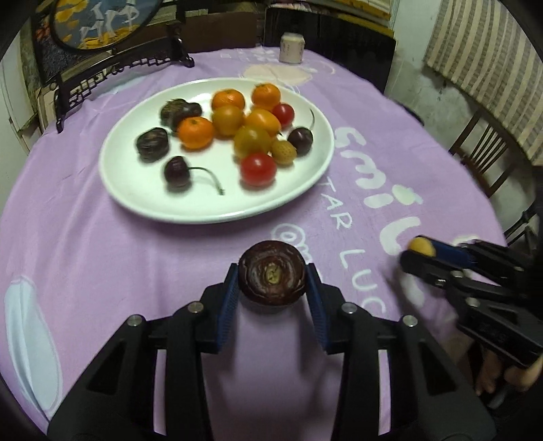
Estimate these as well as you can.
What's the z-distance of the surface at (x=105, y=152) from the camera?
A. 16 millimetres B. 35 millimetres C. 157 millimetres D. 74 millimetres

C

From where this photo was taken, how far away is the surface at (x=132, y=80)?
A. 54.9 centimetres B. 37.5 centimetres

B

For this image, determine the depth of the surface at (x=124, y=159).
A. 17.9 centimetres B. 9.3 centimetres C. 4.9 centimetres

A

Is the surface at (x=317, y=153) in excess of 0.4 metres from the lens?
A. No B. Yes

A

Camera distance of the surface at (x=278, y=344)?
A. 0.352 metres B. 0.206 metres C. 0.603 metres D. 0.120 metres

D

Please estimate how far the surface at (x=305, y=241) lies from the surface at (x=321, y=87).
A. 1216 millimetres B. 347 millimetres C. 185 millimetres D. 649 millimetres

B

